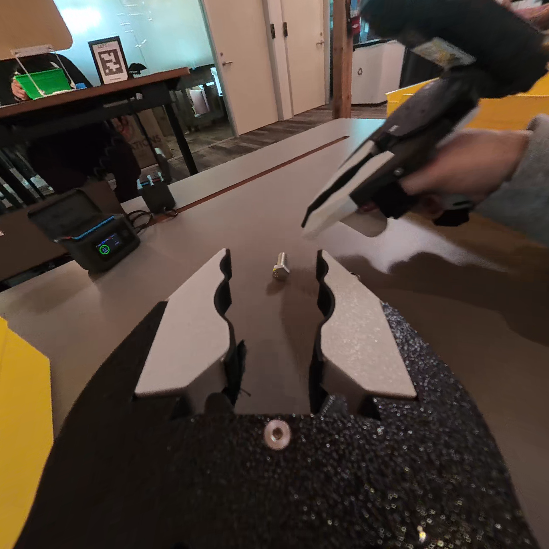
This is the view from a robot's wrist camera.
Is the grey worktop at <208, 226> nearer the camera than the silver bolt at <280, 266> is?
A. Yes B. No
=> B. No
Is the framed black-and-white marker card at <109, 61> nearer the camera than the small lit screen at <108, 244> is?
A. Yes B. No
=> B. No
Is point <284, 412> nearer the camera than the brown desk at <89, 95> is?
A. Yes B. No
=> A. Yes
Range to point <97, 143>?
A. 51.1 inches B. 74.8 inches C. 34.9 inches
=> A. 51.1 inches
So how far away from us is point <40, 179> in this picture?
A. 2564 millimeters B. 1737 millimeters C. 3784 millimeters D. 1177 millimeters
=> A. 2564 millimeters
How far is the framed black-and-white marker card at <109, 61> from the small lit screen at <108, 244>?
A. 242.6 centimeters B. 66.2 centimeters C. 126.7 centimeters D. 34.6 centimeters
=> A. 242.6 centimeters
